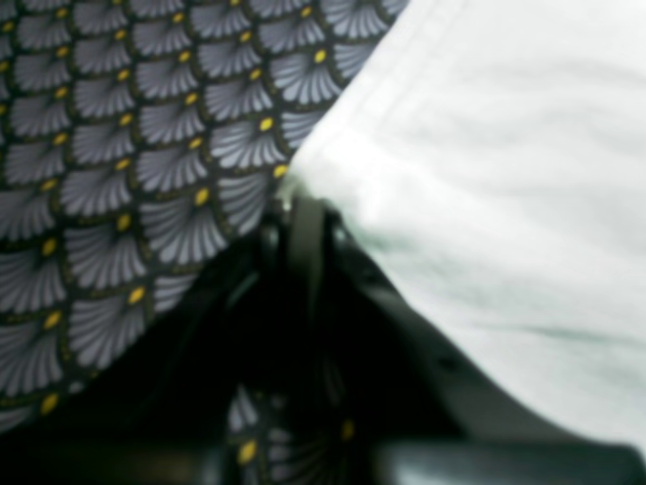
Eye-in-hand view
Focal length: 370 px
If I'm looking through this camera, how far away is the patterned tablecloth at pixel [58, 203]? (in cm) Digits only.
11.7
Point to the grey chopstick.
Not in this picture
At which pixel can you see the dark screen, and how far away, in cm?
Not in this picture
